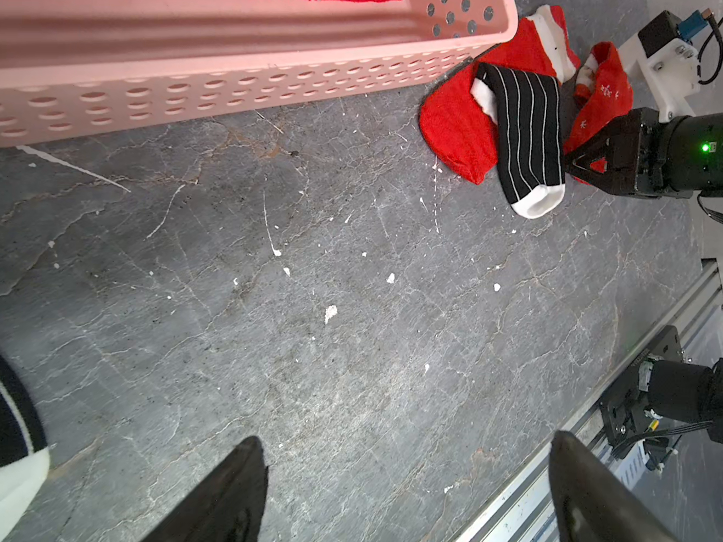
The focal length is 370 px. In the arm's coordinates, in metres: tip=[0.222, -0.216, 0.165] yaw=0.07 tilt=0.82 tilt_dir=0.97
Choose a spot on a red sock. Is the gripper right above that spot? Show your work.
Red sock: at (458, 129)
Going straight down, the gripper lands at: (266, 373)
Error right in the picture ≈ 0.145 m
Error up in the picture ≈ 0.177 m
Picture right, in the arm's axes = (cos(yaw), sin(yaw)) = (cos(0.07), sin(0.07)) = (0.998, 0.070)
Picture up, in the arm's axes = (-sin(yaw), cos(yaw)) = (-0.070, 0.998)
Move = error right * picture right + error up * picture up = 0.145 * (0.998, 0.070) + 0.177 * (-0.070, 0.998) = (0.132, 0.187) m
Goal = tip + move = (0.222, -0.216) + (0.132, 0.187) = (0.354, -0.029) m
Length of the move = sqrt(0.132^2 + 0.187^2) = 0.229 m
Lined up (within 0.02 m)? 0.229 >= 0.02, so no
